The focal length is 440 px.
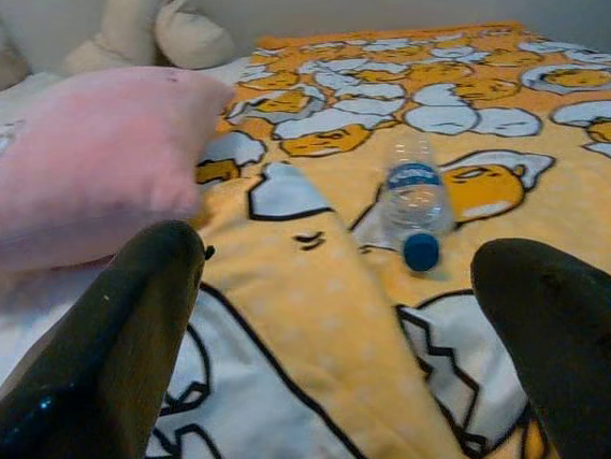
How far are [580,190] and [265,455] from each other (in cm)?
36.9

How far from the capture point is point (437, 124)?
619 mm

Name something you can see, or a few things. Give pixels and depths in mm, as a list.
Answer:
- bottle [415, 203]: 370 mm

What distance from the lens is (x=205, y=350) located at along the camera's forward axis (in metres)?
0.291

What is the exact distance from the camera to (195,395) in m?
0.283

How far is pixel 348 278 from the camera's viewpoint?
299 millimetres

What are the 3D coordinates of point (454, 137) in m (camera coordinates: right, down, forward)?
(0.195, -0.121, 0.567)

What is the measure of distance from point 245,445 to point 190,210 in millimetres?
165

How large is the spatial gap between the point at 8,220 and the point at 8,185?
27 mm

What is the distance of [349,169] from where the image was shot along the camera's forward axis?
1.704 feet

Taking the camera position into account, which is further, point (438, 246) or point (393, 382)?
point (438, 246)

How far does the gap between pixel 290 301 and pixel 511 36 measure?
1093mm

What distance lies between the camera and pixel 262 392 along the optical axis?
0.278 metres

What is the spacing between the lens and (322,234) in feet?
1.058

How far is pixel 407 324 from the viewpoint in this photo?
29.7 centimetres

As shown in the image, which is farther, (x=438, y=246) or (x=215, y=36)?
(x=215, y=36)

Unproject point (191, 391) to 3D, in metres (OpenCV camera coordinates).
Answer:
(-0.073, 0.104, 0.284)

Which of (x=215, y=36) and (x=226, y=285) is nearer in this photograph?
(x=226, y=285)
